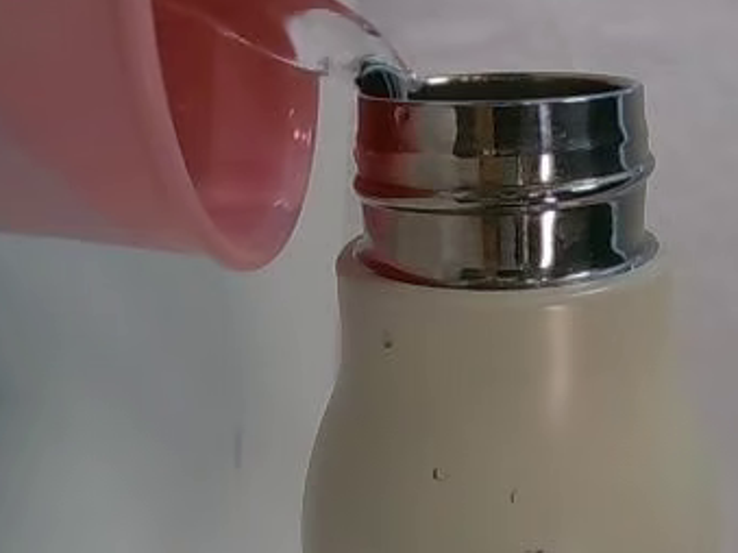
Pixel (286, 16) is at a depth of 15 centimeters.
Of the pair pixel (194, 421) and pixel (438, 436), the one farther out is pixel (194, 421).
Of pixel (181, 203) and pixel (40, 347), the one sitting further away is pixel (40, 347).
The 3D distance between pixel (525, 244) and pixel (194, 421) comes to 22 centimeters.
Pixel (525, 244) appears at a camera distance of 12 centimeters.
The z-distance from the camera to pixel (225, 188) is 14 centimeters.
